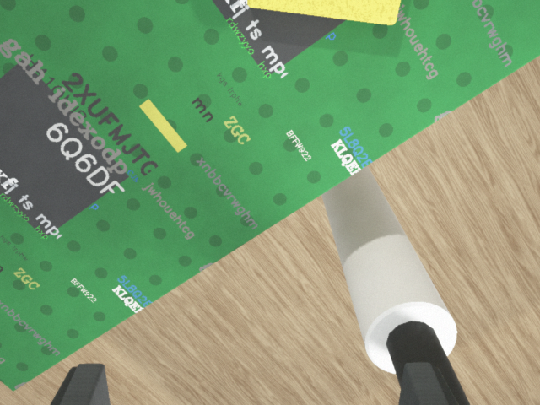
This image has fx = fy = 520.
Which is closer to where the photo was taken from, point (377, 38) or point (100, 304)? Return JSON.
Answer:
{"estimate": "point (377, 38)"}
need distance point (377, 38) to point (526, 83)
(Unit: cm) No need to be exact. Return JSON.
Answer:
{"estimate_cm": 111}
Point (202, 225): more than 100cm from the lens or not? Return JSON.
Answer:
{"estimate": false}
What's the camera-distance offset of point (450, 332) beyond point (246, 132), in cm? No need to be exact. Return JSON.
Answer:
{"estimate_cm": 7}
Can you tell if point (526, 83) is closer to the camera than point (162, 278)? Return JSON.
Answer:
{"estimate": false}
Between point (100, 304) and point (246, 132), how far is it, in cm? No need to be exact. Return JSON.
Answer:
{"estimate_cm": 23}
